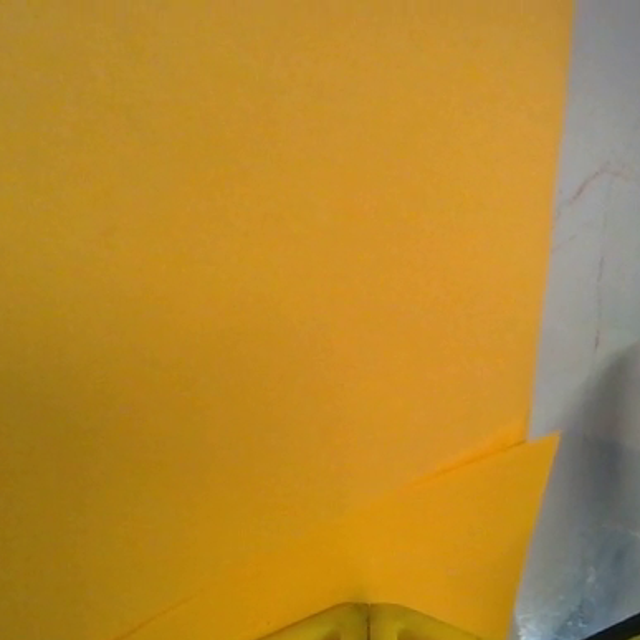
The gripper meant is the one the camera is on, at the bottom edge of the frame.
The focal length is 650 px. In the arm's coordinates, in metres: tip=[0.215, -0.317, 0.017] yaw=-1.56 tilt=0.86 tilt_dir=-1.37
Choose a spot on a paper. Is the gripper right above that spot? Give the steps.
Paper: pixel (192, 333)
Spot straight below the gripper: (355, 630)
Gap right in the image ≈ -0.023 m
Gap up in the image ≈ 0.048 m
Image right, in the arm's axes = (cos(yaw), sin(yaw)) = (cos(-1.56), sin(-1.56)) = (0.011, -1.000)
Image up, in the arm's axes = (-sin(yaw), cos(yaw)) = (1.000, 0.011)
Move = gap right × image right + gap up × image up = -0.023 × (0.011, -1.000) + 0.048 × (1.000, 0.011) = (0.048, 0.024) m
Goal = tip + move = (0.215, -0.317) + (0.048, 0.024) = (0.263, -0.293) m
Distance to move = √(0.048² + 0.024²) = 0.054 m
Lined up (within 0.02 m)? 0.054 ≥ 0.02, so no
